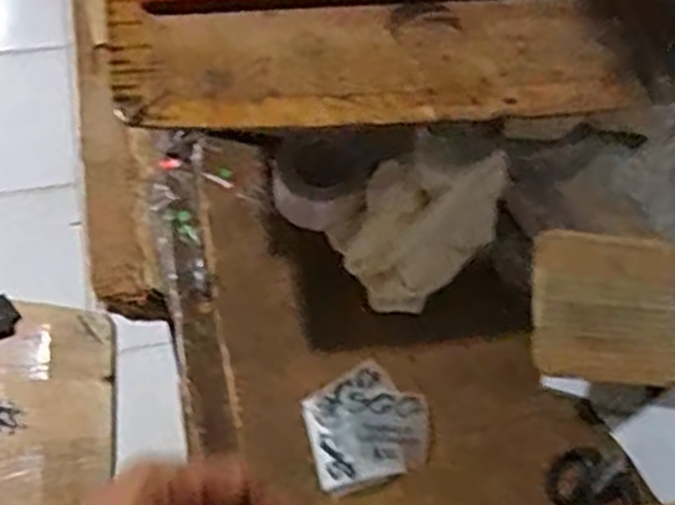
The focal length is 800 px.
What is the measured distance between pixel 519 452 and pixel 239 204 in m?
0.302

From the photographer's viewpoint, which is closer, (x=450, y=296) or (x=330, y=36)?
(x=330, y=36)

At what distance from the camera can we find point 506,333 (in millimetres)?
631

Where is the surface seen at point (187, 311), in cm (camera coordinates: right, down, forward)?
(-11.7, 4.6, 61.8)

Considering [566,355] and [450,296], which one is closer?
[566,355]

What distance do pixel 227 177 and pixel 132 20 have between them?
0.179m

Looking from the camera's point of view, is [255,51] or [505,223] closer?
[255,51]

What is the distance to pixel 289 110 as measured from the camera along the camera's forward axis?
53.1 centimetres

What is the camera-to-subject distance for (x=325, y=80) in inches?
21.38

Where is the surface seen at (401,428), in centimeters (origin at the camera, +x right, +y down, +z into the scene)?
(4.6, 12.7, 57.4)

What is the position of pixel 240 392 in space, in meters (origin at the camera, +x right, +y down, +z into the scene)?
(-0.072, 0.104, 0.591)

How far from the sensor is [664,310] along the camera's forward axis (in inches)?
23.57

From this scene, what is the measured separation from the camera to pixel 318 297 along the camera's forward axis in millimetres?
640

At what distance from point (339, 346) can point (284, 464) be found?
10.3cm

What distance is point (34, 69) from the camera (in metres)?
1.837

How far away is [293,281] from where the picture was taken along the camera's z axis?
647 millimetres

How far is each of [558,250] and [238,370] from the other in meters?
0.255

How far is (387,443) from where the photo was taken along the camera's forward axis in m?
0.567

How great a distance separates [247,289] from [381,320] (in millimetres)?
110

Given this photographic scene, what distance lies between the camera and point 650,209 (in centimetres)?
70.1

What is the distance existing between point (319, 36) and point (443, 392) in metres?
0.277
